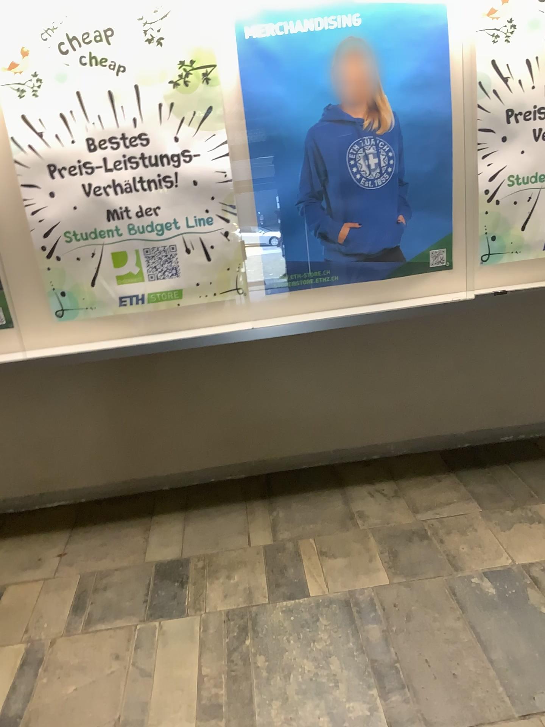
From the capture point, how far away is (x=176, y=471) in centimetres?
293

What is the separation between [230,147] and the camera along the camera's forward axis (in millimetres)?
2467

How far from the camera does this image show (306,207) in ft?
8.39

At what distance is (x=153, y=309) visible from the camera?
104 inches

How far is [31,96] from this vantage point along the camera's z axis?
92.3 inches

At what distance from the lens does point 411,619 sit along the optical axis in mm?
1961

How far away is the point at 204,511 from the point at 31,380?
3.20 feet

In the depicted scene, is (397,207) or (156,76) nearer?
(156,76)

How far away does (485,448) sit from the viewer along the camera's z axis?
2.95 metres

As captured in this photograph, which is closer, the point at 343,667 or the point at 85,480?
the point at 343,667

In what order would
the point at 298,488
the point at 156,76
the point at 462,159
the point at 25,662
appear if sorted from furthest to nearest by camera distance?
the point at 298,488
the point at 462,159
the point at 156,76
the point at 25,662

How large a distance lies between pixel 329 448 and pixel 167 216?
4.37ft

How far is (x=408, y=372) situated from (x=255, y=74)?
1468 millimetres

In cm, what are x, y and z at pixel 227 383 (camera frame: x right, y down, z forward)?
(-21, 13, 282)

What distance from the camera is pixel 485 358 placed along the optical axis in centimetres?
289

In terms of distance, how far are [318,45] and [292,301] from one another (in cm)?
102

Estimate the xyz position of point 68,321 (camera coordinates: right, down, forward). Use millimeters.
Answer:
(-879, -150, 2625)

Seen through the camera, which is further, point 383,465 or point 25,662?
point 383,465

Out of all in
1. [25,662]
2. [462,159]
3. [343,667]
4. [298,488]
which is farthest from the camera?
[298,488]

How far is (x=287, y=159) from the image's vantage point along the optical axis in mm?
2492

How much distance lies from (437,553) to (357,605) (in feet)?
1.28

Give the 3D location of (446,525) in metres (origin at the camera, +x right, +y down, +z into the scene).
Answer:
(0.69, 0.67, 2.40)

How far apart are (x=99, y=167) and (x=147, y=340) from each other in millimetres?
723
